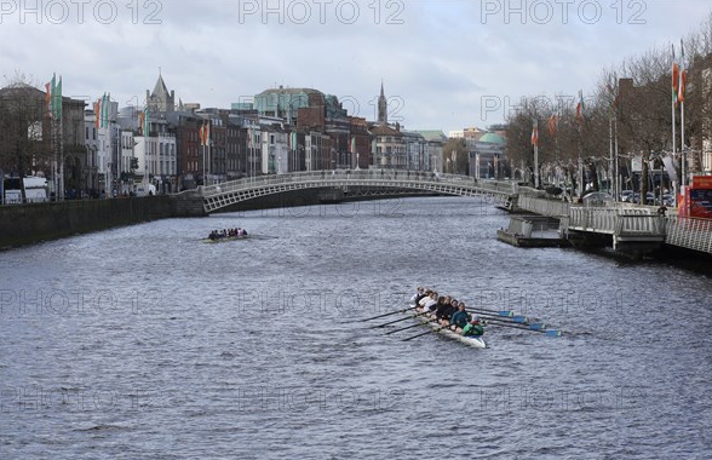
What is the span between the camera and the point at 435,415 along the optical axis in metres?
31.2

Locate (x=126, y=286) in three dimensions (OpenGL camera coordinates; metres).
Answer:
(-9.84, -2.42, -59.48)

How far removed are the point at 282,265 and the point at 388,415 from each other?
3944 centimetres

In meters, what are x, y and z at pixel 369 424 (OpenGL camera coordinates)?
(0.31, -4.27, -30.46)

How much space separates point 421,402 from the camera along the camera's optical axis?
107 feet

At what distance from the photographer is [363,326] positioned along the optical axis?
44.9m

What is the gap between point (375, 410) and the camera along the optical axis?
1246 inches

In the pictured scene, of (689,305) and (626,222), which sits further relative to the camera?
(626,222)

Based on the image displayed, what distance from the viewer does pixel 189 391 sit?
34.0 m

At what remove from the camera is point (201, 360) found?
38.4m

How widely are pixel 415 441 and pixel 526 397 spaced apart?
4.85m

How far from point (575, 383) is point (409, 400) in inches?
179

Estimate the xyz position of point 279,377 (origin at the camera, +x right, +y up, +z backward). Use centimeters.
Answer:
(-198, -378, -3565)

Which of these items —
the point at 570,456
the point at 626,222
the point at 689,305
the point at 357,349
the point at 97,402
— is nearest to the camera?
the point at 570,456

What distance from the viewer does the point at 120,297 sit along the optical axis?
5507 centimetres

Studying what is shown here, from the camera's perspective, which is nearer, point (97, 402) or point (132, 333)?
point (97, 402)

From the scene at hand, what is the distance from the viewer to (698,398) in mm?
32271

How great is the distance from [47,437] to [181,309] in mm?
21243

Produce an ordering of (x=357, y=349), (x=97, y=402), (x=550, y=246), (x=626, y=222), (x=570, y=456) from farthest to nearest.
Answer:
1. (x=550, y=246)
2. (x=626, y=222)
3. (x=357, y=349)
4. (x=97, y=402)
5. (x=570, y=456)

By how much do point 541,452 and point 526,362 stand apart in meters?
9.53

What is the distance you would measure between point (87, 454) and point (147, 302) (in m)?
25.2

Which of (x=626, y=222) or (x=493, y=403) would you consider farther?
(x=626, y=222)

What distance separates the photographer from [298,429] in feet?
98.6
